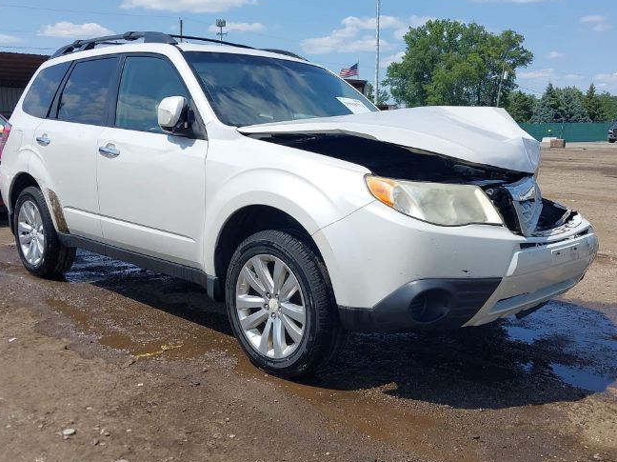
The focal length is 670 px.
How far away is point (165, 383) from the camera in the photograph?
3708 millimetres

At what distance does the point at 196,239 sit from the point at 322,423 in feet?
4.72

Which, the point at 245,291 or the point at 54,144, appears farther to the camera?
the point at 54,144

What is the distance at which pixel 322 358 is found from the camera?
11.6ft

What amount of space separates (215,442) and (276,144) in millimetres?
1631

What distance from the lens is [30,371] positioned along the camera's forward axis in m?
3.84

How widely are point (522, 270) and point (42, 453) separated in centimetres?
241

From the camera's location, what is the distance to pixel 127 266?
6.64 m

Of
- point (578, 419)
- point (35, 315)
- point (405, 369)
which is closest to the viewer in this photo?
point (578, 419)

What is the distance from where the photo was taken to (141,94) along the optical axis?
4727 mm

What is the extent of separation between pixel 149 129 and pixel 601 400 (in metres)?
3.23

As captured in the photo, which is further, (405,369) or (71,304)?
(71,304)

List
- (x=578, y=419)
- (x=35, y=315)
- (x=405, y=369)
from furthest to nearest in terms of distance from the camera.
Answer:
(x=35, y=315), (x=405, y=369), (x=578, y=419)

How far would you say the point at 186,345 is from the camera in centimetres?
433

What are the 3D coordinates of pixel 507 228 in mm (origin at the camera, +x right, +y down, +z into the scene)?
(1017, -15, 3435)

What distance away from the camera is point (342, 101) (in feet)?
16.4

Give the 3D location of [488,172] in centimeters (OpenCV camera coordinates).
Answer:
(101, -33, 376)

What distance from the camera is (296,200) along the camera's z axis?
3.47 metres

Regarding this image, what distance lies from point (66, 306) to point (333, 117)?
2.58 m

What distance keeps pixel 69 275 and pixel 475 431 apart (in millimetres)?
4229

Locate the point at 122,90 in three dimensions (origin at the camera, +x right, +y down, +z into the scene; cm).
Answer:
(-137, -103, 489)

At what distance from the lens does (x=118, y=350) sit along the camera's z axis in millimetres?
4220

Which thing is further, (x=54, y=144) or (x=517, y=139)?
(x=54, y=144)
